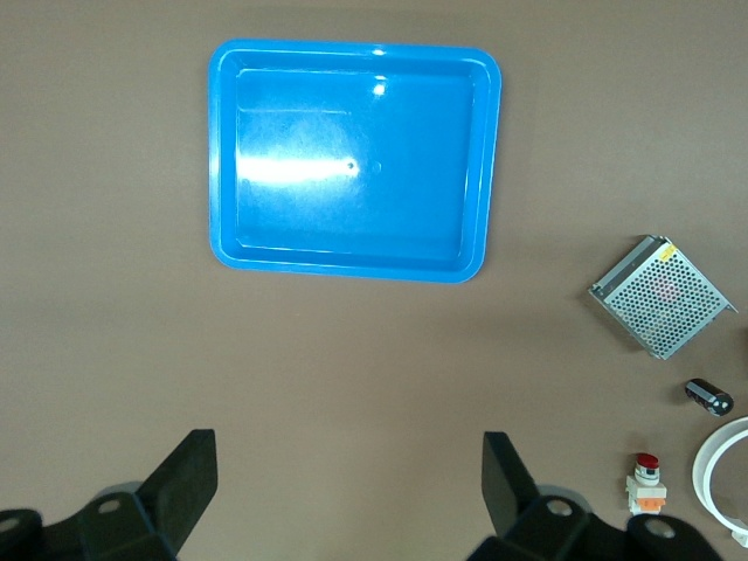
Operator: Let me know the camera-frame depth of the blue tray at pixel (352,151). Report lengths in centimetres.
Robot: 54.8 centimetres
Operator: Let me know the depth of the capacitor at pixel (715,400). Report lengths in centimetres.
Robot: 53.3 centimetres
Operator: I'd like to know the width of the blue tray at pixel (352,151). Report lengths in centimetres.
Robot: 33.2 centimetres
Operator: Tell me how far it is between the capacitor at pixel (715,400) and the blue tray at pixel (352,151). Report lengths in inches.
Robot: 20.7 inches
